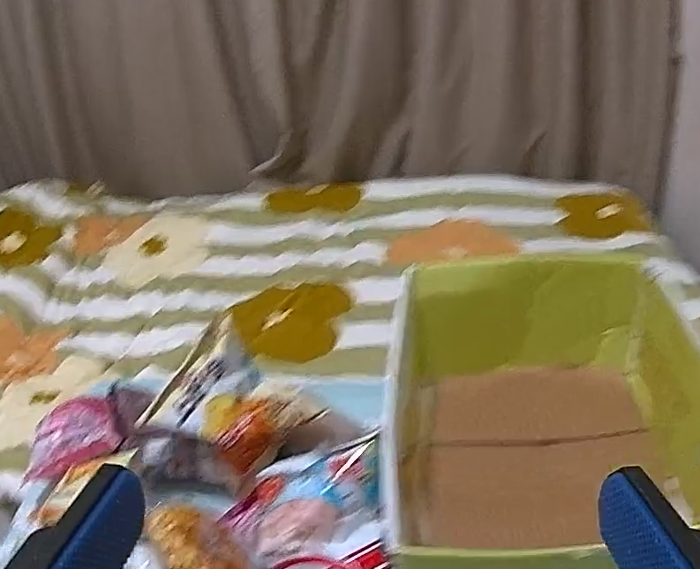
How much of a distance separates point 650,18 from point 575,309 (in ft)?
4.065

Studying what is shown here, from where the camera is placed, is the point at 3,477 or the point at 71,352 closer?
the point at 3,477

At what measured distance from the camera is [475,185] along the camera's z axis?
1405mm

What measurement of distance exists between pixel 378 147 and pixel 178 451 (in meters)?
1.234

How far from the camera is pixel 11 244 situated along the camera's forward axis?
1233 mm

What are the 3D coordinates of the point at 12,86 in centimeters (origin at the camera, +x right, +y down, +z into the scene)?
(-107.5, -64.6, 141.1)

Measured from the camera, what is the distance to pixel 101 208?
4.935ft

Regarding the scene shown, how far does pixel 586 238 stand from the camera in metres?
1.131

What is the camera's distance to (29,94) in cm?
141.9

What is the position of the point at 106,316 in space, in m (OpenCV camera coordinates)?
(-0.508, 0.062, 1.052)

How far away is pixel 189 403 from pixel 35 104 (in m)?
1.466

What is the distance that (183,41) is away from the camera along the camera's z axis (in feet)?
4.471

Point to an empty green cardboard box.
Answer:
[553, 421]

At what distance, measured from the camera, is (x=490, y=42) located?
51.58 inches

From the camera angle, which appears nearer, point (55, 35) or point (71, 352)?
point (71, 352)

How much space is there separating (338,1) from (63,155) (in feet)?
3.204

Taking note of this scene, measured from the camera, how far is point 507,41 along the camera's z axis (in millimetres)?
1291

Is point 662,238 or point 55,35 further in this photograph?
point 55,35
